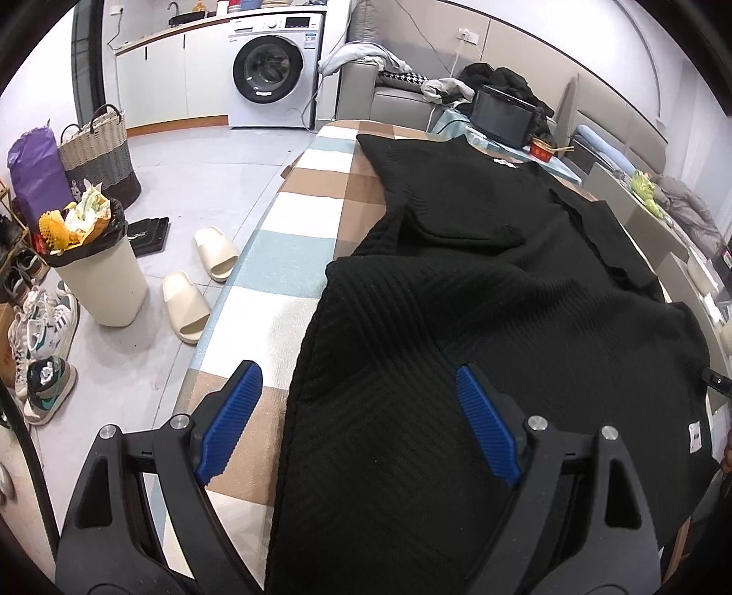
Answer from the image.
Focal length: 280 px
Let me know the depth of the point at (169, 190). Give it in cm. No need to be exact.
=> That's 129 centimetres.
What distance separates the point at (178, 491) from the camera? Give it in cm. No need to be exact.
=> About 4 centimetres from the camera.
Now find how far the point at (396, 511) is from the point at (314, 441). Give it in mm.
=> It's about 60 millimetres.
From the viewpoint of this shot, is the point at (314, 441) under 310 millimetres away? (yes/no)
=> Yes
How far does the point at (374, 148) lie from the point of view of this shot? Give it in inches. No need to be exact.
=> The camera is 16 inches from the point at (374, 148).
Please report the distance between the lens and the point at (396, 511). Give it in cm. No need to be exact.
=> Maybe 11 centimetres.
